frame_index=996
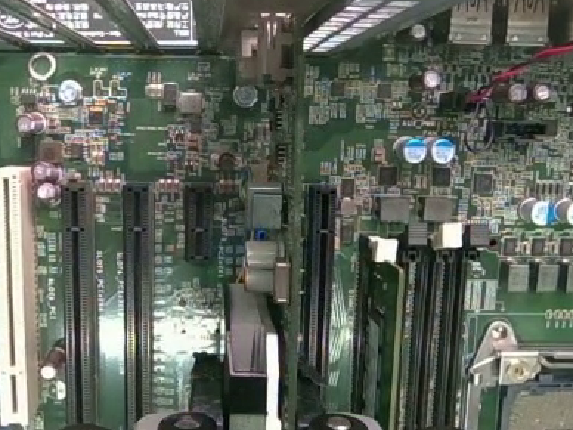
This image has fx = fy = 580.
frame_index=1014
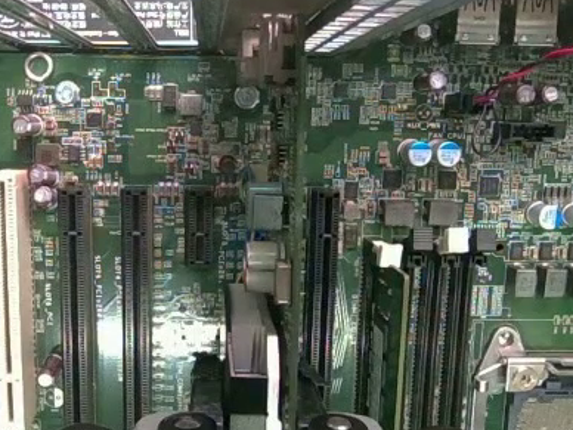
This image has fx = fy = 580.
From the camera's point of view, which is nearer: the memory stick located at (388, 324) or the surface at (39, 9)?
the surface at (39, 9)

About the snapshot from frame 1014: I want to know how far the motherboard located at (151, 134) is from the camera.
Estimated at 0.187 m.

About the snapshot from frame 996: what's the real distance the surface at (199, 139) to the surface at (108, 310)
It's about 0.068 m.

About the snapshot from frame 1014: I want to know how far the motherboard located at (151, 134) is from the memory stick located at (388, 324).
About 0.097 m apart.

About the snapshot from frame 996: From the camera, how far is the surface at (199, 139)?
It's 0.194 m away.

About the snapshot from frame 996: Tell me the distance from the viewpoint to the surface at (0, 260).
0.179 m, roughly.

